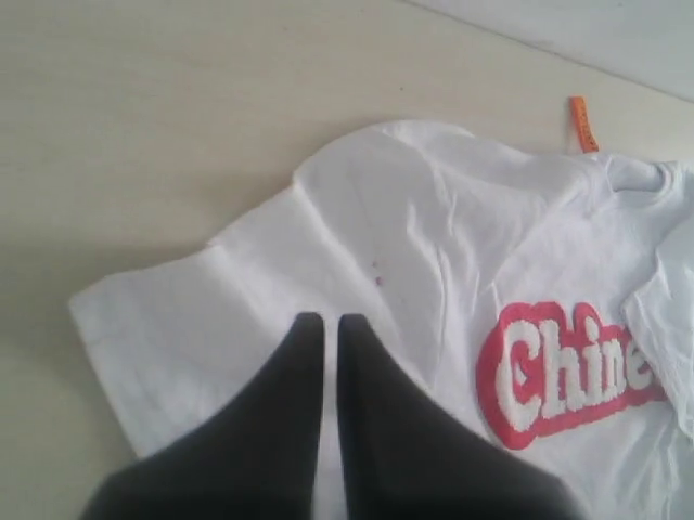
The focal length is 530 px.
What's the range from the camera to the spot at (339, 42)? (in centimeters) I'd say 26.8 centimeters.
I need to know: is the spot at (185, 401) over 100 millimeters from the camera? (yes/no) Yes
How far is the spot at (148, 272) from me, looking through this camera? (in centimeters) Maybe 19.6 centimeters.
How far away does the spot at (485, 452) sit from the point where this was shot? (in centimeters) It's 7.0 centimeters away.
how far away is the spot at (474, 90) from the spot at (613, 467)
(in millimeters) Roughly 294 millimeters.
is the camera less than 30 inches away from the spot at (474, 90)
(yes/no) Yes
